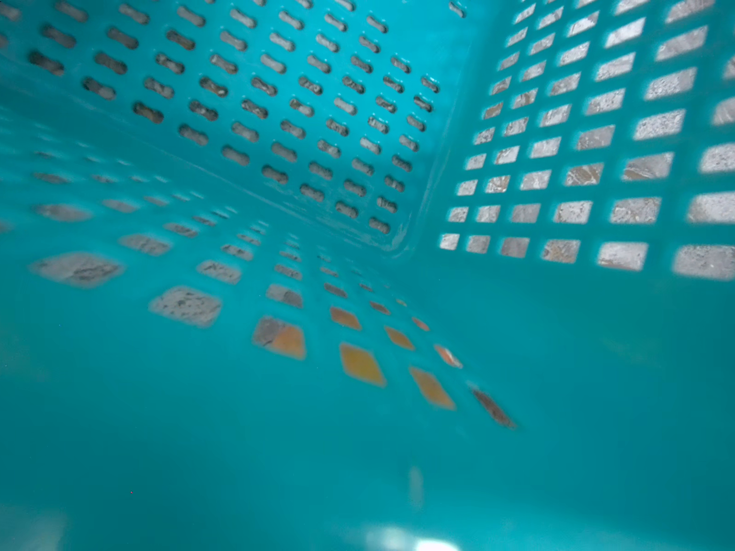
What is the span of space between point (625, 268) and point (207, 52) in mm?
139

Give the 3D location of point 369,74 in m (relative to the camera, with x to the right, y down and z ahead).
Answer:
(0.001, -0.077, 0.122)

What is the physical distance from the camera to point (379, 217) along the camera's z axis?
4.97 inches

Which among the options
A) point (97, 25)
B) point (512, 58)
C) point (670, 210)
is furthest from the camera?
point (512, 58)

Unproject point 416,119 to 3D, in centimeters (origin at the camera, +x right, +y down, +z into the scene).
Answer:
(2.1, -6.3, 13.0)

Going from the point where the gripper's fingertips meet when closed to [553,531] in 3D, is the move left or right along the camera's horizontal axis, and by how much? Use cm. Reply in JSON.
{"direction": "right", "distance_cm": 2.5}

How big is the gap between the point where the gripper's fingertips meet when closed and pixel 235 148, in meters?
0.101

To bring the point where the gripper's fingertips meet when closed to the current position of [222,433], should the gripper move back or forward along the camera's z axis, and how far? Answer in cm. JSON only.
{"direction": "back", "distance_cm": 6.9}

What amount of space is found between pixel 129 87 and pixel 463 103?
0.127m

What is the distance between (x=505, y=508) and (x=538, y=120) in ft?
0.348

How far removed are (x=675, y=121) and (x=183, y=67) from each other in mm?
143

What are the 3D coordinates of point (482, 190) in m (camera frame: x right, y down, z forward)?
(0.042, -0.029, 0.112)

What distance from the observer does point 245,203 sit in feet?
0.352

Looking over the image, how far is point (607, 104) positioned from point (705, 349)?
0.063 m

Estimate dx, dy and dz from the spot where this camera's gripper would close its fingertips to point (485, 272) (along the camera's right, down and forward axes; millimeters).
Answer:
(39, -47, 1)

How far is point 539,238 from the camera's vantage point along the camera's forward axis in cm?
8.7

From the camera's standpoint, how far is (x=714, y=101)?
6.6cm

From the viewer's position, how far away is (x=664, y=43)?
7.7cm

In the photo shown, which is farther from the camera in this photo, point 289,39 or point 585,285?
point 289,39

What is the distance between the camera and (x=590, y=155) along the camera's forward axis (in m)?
0.083

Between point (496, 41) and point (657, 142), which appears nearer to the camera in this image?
point (657, 142)

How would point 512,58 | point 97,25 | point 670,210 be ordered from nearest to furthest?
point 670,210 < point 97,25 < point 512,58

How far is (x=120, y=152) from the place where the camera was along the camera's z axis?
9.7cm

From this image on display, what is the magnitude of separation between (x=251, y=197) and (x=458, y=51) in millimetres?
108

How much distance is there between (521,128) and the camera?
0.106 m

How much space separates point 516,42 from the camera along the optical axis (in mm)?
124

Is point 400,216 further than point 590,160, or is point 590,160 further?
point 400,216
